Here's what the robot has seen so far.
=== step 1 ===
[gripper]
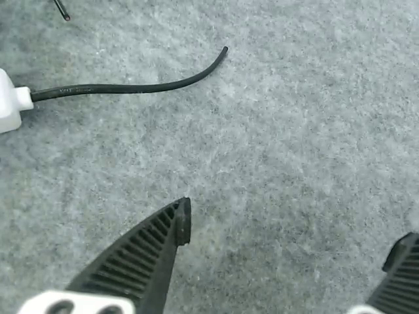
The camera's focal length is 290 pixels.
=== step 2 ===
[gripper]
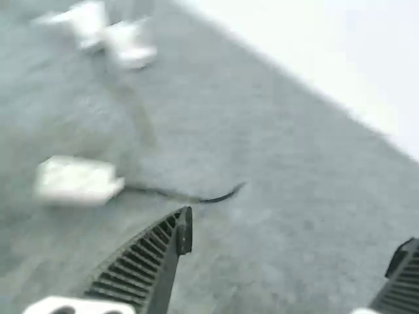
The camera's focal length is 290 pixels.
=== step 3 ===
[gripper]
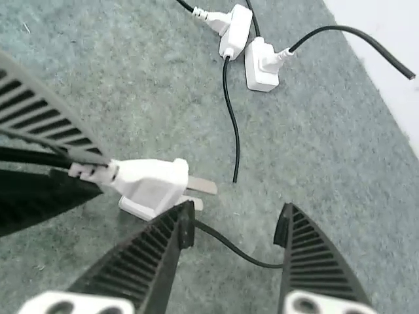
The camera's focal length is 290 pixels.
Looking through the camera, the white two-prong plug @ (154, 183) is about 0.115 m away.
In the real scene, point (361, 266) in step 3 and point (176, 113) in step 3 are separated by 0.257 m, point to point.
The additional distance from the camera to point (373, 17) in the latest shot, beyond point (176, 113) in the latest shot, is 0.107 m.
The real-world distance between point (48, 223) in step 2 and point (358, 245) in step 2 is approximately 0.304 m.
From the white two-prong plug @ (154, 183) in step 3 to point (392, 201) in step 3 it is 0.356 m.
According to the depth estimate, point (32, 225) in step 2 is 0.211 m from the camera.
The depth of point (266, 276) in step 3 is 0.272 m.
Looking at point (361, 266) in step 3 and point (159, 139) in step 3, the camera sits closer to point (159, 139) in step 3.
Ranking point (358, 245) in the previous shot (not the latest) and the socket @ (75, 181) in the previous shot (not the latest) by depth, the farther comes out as point (358, 245) in the previous shot (not the latest).
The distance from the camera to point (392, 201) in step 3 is 0.370 m.
